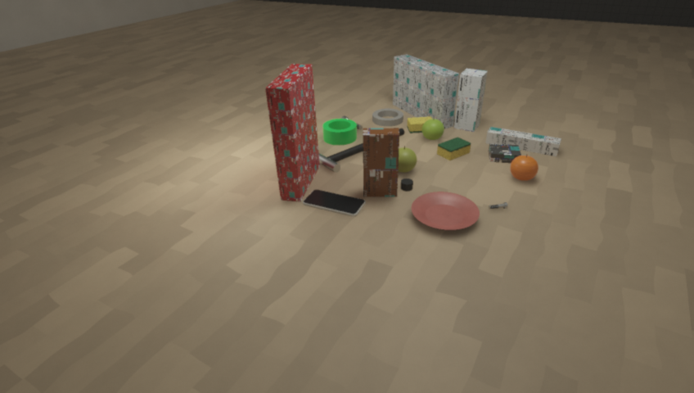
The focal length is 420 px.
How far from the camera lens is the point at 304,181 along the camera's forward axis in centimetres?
113.9

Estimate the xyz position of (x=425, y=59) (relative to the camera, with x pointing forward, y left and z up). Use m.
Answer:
(2.235, -0.417, 0.723)

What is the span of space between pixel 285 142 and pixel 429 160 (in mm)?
480

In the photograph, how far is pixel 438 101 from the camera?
1.440 meters

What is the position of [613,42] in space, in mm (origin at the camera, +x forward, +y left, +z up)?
(2397, -1507, 868)

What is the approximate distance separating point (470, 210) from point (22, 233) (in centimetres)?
110.1

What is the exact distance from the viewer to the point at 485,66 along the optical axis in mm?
2090

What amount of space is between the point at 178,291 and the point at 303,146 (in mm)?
460

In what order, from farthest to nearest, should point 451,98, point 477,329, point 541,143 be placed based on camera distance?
point 451,98, point 541,143, point 477,329

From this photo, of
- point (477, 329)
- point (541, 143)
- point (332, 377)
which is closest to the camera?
point (332, 377)

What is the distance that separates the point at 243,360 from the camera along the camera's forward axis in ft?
2.348

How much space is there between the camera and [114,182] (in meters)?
1.236

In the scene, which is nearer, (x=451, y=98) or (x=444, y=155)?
(x=444, y=155)

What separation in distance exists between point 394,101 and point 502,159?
1.868ft

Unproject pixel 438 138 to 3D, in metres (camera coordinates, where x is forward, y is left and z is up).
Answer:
(1.398, -0.301, 0.190)

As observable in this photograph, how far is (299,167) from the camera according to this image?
1.080 m

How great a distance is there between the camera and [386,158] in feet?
3.492

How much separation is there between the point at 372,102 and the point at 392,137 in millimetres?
728

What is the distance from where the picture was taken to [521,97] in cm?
172.3

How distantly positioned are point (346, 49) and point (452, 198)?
164.4cm

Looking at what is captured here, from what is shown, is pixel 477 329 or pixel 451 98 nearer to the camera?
pixel 477 329

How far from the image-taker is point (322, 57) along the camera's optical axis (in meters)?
2.327
